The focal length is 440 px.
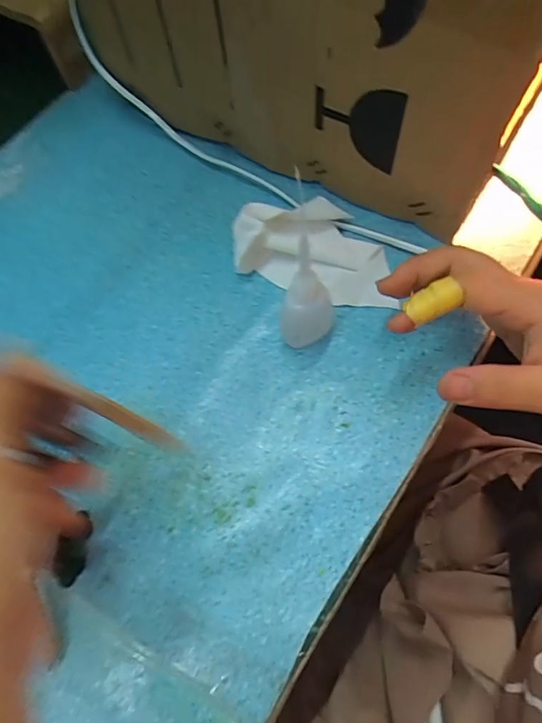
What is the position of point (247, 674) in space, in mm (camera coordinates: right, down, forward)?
(-12, 163, 224)

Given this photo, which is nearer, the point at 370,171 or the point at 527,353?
the point at 527,353

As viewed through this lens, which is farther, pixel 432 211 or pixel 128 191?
pixel 128 191

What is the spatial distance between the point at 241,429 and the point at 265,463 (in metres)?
0.03

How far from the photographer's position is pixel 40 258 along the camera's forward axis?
13.68 inches

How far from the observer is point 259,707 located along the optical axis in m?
0.22

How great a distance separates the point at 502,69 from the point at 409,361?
15.8 cm

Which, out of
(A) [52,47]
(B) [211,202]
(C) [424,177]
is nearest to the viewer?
(C) [424,177]

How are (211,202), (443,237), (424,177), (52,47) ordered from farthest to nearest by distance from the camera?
(52,47) > (211,202) > (443,237) > (424,177)

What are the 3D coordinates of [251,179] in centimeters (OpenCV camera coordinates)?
(-1.5, -14.1, 35.1)

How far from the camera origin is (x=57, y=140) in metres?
0.40

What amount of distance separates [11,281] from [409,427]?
1.012ft

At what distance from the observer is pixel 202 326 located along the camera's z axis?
1.018 ft

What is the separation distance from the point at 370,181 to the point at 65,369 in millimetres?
247

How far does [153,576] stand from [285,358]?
15.3 centimetres

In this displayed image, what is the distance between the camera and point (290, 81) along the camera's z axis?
277 mm

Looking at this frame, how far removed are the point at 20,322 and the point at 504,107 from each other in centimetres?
33.1

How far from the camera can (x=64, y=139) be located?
40.0cm

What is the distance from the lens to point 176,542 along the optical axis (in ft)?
0.83

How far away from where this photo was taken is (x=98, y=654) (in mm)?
233

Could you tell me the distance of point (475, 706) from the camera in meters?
0.28

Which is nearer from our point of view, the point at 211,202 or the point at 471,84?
the point at 471,84

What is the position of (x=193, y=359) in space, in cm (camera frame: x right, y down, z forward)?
(-5.2, -0.1, 30.1)
